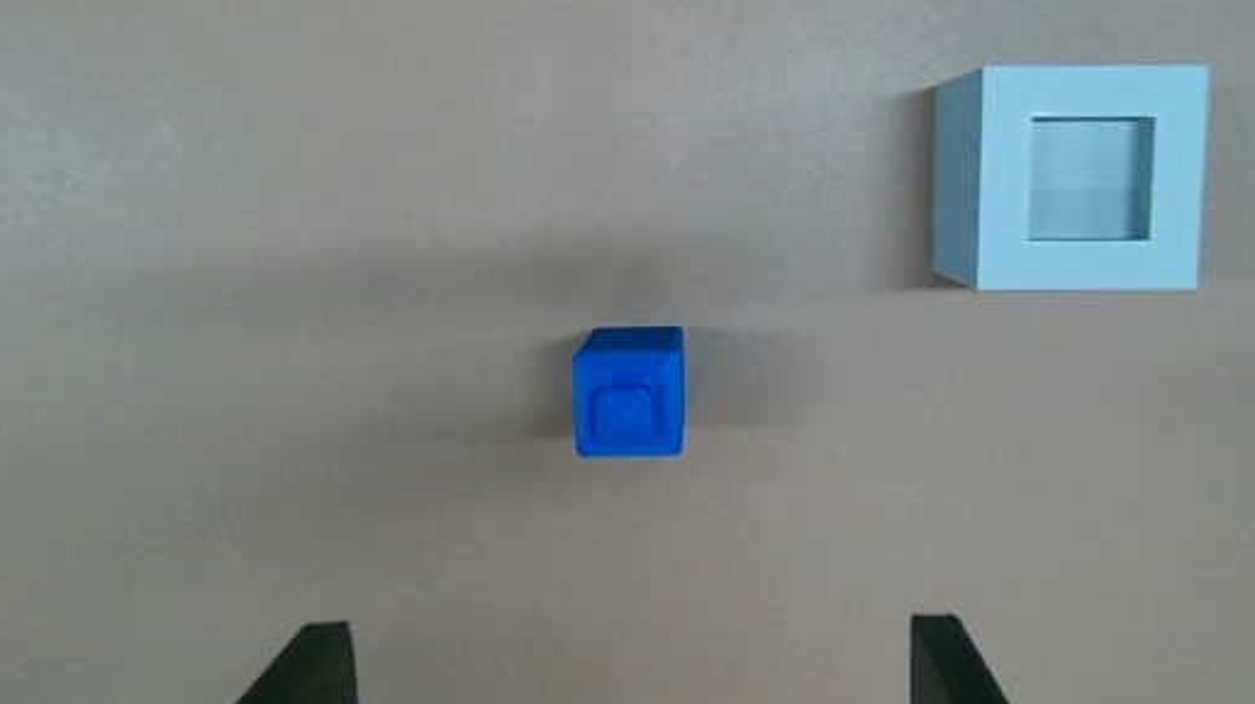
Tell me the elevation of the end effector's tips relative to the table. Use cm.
approximately 31.3 centimetres
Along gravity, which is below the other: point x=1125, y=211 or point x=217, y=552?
point x=217, y=552
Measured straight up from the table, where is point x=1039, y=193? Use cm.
approximately 6.8 centimetres
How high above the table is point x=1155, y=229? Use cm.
approximately 7.8 centimetres
